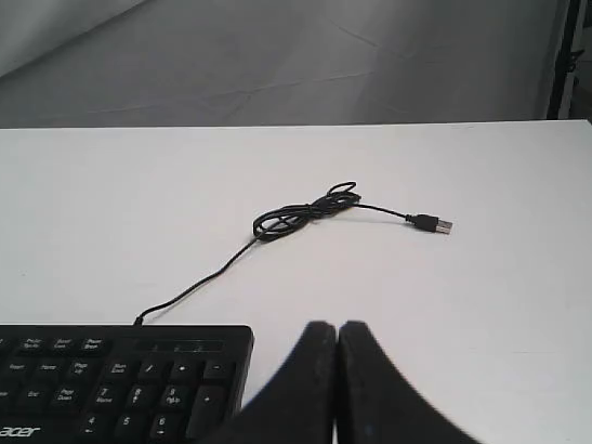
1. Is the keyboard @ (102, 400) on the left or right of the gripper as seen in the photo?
left
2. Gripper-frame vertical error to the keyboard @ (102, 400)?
down by 11.5cm
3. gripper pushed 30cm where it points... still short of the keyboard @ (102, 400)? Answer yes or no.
no
